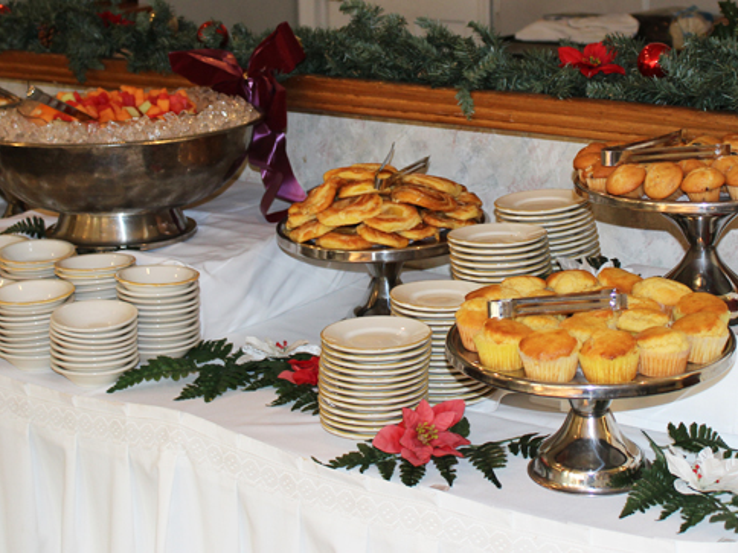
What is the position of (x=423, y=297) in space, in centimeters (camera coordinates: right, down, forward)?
(7, 3, 141)

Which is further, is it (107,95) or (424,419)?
(107,95)

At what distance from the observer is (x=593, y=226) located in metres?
1.63

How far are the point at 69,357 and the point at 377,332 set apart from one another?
0.45m

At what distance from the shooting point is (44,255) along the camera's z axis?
5.49 feet

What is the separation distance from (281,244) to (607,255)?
596 millimetres

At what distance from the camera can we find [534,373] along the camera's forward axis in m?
1.04

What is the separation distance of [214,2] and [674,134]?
3.59 m

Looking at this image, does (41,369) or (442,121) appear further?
(442,121)

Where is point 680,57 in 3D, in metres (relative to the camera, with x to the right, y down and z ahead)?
(0.48, -0.34, 1.57)

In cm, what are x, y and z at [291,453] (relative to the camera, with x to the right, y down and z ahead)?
(-10, 22, 126)

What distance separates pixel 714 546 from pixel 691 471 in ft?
0.35

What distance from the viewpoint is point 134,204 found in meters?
1.69

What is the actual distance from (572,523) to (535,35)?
3.22m

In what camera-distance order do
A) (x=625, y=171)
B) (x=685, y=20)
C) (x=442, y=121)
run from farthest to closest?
(x=685, y=20) → (x=442, y=121) → (x=625, y=171)

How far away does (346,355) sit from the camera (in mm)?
1225

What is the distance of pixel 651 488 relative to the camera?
1099 mm

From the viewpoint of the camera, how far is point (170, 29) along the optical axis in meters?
2.19

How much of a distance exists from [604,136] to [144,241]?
31.2 inches

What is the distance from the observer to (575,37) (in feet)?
12.8

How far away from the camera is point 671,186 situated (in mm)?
1288

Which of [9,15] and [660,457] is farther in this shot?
[9,15]

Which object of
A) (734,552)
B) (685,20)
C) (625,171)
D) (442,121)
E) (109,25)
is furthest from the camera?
(685,20)
